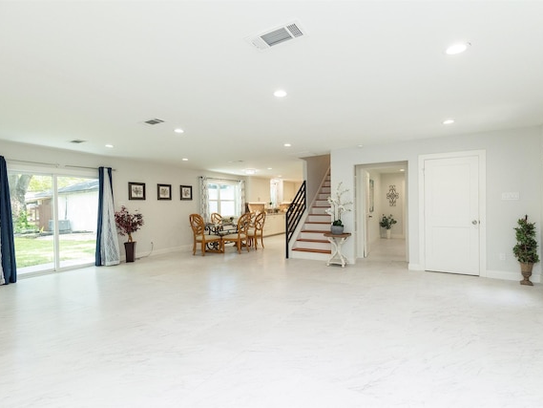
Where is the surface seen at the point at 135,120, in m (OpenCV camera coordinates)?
(-1.83, -1.12, 4.05)

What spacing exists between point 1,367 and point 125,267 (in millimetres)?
4066

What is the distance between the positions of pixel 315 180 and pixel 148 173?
14.9 ft

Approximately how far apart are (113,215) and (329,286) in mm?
5071

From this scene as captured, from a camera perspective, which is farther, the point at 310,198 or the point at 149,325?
the point at 310,198

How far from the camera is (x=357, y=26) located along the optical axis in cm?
192

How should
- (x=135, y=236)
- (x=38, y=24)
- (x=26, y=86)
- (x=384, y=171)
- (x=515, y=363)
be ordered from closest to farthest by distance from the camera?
1. (x=38, y=24)
2. (x=515, y=363)
3. (x=26, y=86)
4. (x=135, y=236)
5. (x=384, y=171)

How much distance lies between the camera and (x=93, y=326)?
3.24m

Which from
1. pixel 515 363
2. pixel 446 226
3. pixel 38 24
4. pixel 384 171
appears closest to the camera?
pixel 38 24

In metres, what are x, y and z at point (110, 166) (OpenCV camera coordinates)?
(-3.73, -0.86, 6.98)

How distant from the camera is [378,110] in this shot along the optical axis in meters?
3.67

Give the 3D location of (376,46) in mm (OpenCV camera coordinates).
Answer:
(776, -1162, 2168)

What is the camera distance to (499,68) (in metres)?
2.51

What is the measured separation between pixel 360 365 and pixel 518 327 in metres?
1.89

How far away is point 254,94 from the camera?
312cm

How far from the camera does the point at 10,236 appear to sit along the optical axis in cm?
525

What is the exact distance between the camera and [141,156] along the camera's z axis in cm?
684

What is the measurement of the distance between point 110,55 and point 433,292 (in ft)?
15.1

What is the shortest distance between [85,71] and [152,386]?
8.42ft

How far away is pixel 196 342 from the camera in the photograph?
2.79 m

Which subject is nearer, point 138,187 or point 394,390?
point 394,390

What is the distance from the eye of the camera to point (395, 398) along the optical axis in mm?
1926

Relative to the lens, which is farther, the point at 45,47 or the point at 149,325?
the point at 149,325
